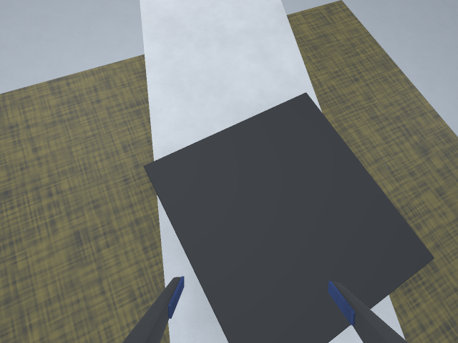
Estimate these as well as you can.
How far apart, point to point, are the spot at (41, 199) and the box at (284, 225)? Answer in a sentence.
The distance is about 9.2in.
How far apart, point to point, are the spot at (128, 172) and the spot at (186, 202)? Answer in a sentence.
The distance is about 3.0in.
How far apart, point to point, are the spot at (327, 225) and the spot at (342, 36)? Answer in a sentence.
The distance is about 11.1in.
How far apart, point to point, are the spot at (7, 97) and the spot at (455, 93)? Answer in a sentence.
The distance is about 66.6in.
